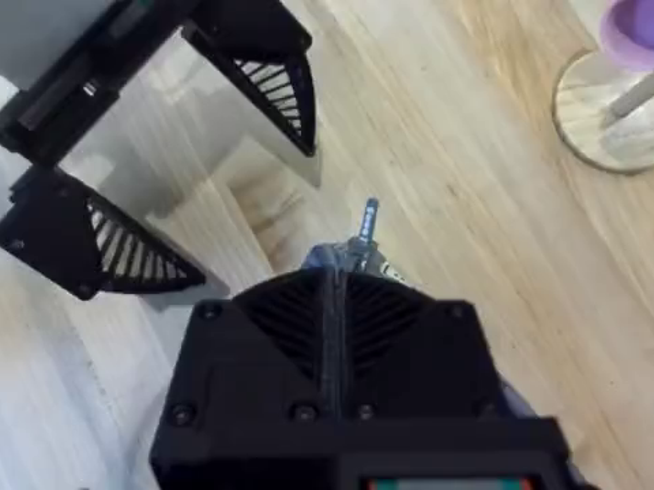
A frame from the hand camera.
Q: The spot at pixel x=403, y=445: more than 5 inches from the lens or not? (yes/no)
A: no
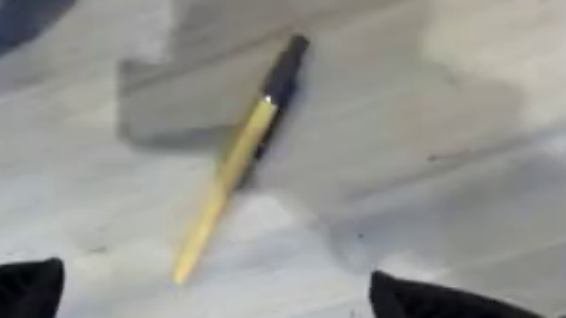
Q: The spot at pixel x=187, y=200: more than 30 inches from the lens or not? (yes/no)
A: no
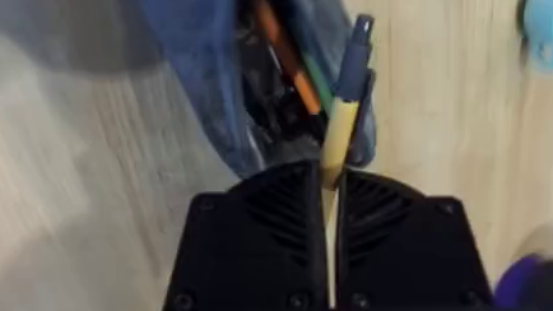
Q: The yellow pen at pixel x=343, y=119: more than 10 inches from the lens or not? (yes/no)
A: no
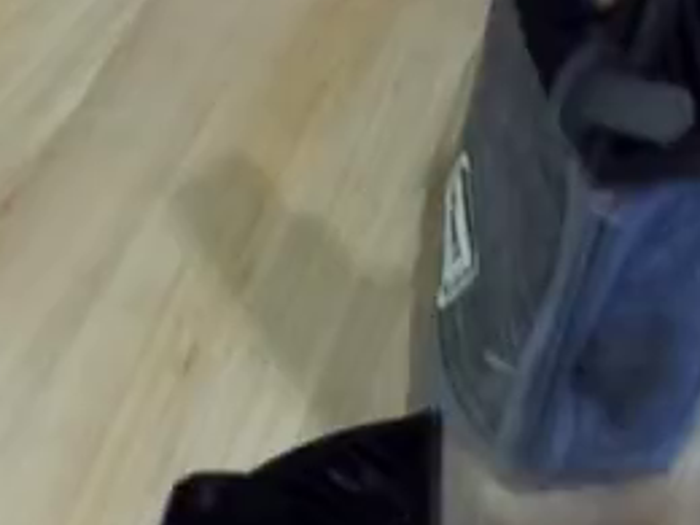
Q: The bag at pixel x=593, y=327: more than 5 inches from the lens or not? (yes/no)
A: yes
